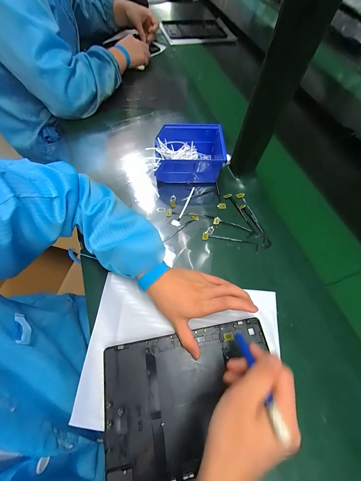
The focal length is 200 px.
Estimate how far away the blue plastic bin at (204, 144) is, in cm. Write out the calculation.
Edge pixels: (154, 145), (225, 146)
Actual size ≈ 15.1 cm
Size in the image = √((225 − 154)² + (146 − 145)²) = 71 px
Depth = focal length × actual size / size in the image = 200 × 15.1 / 71 = 42.5 cm
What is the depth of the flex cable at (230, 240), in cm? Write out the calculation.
Edge pixels: (202, 235), (258, 248)
Actual size ≈ 10.9 cm
Size in the image = √((258 − 202)² + (248 − 235)²) = 57 px
Depth = focal length × actual size / size in the image = 200 × 10.9 / 57 = 38.2 cm
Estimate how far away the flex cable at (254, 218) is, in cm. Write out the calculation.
Edge pixels: (237, 193), (267, 248)
Actual size ≈ 12.5 cm
Size in the image = √((267 − 237)² + (248 − 193)²) = 63 px
Depth = focal length × actual size / size in the image = 200 × 12.5 / 63 = 39.7 cm
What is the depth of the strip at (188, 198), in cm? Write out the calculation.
Edge pixels: (194, 187), (172, 225)
Actual size ≈ 8.9 cm
Size in the image = √((194 − 172)² + (225 − 187)²) = 44 px
Depth = focal length × actual size / size in the image = 200 × 8.9 / 44 = 40.5 cm
